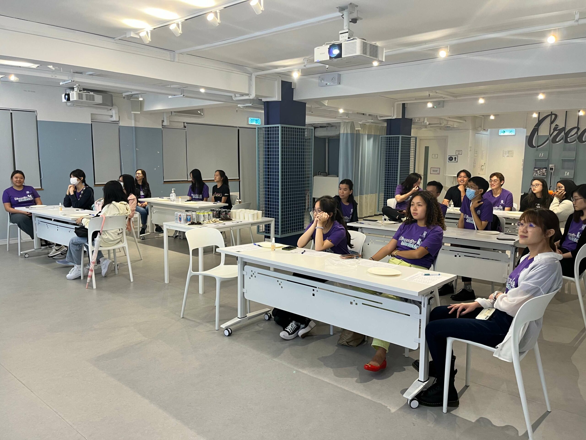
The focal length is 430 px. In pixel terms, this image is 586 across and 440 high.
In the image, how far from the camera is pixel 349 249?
14.1ft

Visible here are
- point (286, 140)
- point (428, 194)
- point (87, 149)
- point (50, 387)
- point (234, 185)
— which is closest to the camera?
point (50, 387)

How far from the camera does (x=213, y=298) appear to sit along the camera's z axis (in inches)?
186

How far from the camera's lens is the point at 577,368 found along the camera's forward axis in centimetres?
320

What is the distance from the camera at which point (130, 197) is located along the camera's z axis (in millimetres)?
6852

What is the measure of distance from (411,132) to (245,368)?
787cm

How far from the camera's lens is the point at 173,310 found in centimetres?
434

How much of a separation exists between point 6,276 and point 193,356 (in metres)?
3.60

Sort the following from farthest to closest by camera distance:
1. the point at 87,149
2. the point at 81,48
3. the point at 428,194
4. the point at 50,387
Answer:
1. the point at 87,149
2. the point at 81,48
3. the point at 428,194
4. the point at 50,387

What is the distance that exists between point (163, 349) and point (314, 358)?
1.21m

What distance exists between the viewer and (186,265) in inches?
242

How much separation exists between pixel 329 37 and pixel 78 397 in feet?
13.5

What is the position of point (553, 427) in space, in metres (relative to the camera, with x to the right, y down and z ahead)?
(1.48, 1.18, 2.47)

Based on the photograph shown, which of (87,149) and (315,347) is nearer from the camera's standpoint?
(315,347)

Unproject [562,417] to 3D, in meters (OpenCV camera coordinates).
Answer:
(1.60, 1.17, 2.58)

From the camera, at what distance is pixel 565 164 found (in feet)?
32.3

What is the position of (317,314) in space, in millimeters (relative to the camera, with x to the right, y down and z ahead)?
(185, 714, 3264)

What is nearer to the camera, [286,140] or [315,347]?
[315,347]

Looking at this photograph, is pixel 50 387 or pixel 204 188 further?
pixel 204 188

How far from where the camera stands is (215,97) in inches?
277

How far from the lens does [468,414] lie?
262 centimetres

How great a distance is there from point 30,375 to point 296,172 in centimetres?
482

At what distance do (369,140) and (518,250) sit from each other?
6.75 m
